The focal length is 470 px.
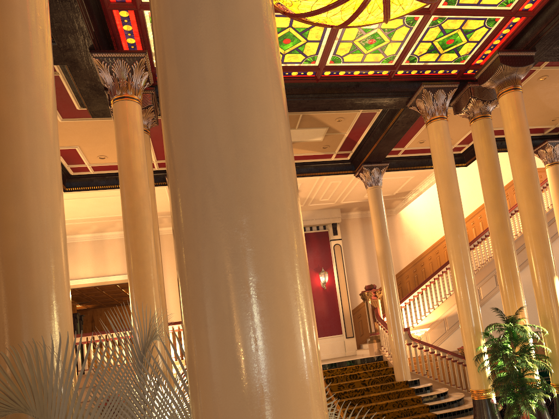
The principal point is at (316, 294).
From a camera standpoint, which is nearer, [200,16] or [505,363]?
[200,16]

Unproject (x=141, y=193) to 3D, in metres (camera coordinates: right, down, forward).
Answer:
(-2.17, -1.24, 5.83)

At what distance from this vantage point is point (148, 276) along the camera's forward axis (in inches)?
225

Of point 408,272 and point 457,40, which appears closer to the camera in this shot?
point 457,40

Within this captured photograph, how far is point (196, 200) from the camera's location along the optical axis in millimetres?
1153

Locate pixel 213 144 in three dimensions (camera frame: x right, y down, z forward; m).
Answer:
(-0.26, -0.36, 1.15)

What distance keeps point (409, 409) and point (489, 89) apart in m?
5.97

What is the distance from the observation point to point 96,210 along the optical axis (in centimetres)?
1244

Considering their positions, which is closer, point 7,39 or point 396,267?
point 7,39

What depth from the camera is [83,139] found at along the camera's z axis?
8463mm

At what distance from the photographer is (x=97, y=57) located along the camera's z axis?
5.80 m

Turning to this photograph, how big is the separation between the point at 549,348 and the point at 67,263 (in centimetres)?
663

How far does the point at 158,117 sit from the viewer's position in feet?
23.9

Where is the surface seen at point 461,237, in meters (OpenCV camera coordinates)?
(2.30, -0.91, 7.59)

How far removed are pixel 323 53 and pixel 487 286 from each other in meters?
8.02

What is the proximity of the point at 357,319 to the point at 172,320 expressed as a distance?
5.90 metres

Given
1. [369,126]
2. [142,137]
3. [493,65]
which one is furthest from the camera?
[369,126]

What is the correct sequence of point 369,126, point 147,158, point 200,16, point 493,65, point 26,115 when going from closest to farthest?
point 200,16 → point 26,115 → point 147,158 → point 493,65 → point 369,126

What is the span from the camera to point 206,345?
112cm

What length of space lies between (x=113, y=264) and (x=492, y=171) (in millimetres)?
11196

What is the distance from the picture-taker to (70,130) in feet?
26.6

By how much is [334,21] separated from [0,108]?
4.97 meters

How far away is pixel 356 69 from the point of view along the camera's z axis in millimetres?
7436
